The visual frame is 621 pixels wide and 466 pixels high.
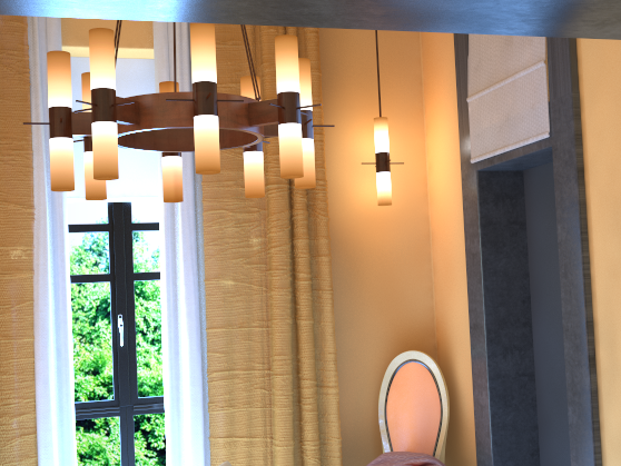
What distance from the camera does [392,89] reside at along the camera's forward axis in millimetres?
6241

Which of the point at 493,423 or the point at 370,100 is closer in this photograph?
the point at 493,423

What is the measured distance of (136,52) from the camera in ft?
19.5

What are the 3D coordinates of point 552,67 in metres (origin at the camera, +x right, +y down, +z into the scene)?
(1.14, -0.78, 4.62)

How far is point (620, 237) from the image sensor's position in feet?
13.7

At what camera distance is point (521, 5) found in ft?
7.00

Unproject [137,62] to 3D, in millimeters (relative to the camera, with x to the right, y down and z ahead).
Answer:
(-1047, -1033, 6058)

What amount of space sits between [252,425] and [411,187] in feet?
5.84

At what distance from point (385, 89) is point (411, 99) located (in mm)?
180

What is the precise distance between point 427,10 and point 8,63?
3870mm

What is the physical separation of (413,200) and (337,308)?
85cm

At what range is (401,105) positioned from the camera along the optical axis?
20.5 feet

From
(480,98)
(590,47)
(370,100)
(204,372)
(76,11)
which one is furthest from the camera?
(370,100)

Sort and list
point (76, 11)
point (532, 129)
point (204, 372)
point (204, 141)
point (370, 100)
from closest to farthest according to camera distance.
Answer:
point (76, 11) < point (204, 141) < point (532, 129) < point (204, 372) < point (370, 100)

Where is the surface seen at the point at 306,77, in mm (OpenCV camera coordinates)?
(-15, -641, 4071)

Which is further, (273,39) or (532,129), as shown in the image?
(273,39)

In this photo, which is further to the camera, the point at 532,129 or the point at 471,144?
the point at 471,144

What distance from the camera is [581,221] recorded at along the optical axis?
4414 mm

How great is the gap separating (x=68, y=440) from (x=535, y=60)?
10.6ft

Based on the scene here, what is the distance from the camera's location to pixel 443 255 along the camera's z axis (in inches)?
238

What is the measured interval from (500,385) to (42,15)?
3.90 meters

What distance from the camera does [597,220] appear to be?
4346mm

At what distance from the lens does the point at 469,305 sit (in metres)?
5.61
